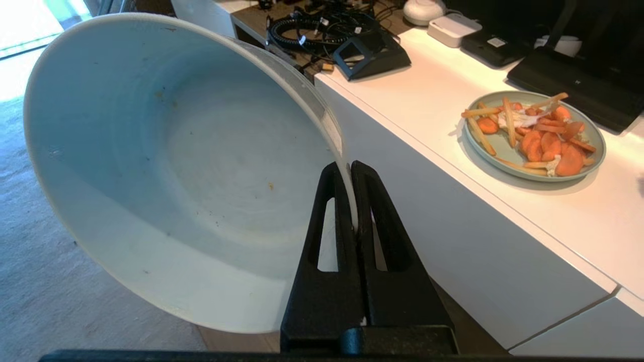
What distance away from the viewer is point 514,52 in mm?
652

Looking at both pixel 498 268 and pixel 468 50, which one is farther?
pixel 468 50

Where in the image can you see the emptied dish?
(166, 170)

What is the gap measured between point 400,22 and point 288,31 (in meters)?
0.271

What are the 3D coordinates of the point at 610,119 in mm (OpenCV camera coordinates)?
(473, -101, 525)

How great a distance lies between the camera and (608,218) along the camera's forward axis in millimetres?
427

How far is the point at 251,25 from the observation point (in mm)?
811

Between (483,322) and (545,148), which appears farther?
(483,322)

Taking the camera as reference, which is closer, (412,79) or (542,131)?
(542,131)

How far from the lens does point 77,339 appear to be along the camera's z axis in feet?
2.445

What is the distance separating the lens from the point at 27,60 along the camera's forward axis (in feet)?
5.198

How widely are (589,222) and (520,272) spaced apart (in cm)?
11.1

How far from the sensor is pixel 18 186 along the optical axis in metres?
1.054

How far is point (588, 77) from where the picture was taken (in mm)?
583

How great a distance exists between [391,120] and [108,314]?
0.798 meters

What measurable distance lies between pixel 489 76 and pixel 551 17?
0.170 metres

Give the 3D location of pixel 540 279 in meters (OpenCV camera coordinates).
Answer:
(0.299, 0.135, 0.438)

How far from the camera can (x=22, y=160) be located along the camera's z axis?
113.0 cm
